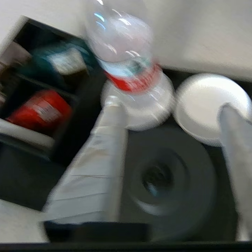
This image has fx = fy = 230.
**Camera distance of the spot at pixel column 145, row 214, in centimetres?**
26.2cm.

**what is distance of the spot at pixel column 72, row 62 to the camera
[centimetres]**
31.8cm.

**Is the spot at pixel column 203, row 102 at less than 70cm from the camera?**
Yes.

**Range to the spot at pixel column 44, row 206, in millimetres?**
307mm.

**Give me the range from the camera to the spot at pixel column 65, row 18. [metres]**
0.457m.

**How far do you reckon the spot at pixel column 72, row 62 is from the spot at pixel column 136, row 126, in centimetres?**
12.3cm.

